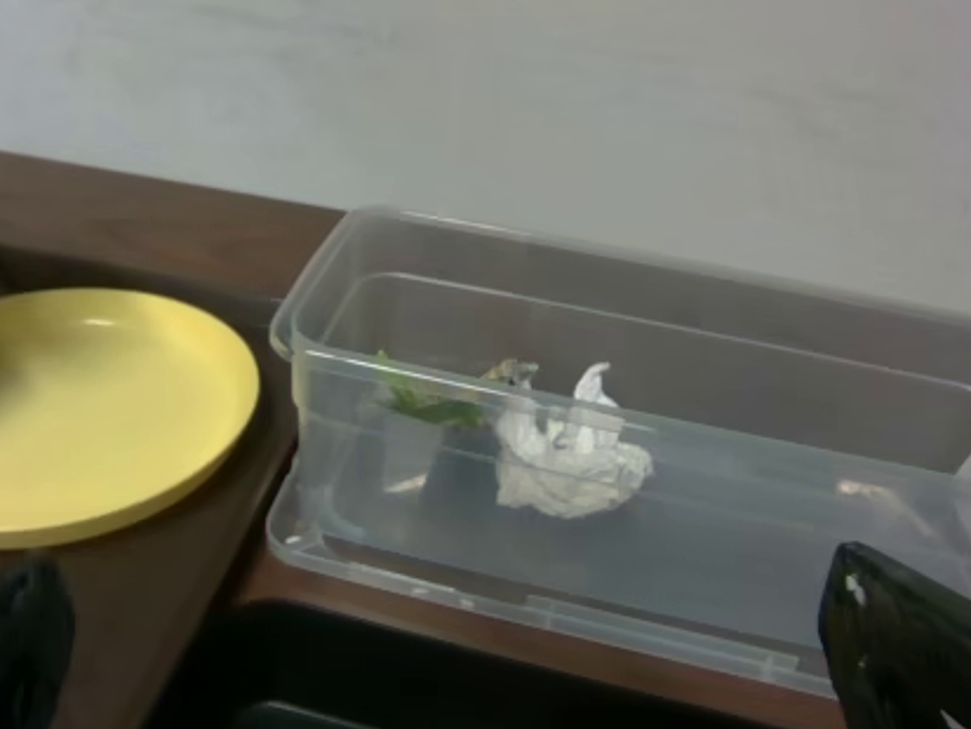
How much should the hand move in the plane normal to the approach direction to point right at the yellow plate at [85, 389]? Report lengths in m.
0.17m left and 0.11m down
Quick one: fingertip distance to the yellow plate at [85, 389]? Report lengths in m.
0.33m
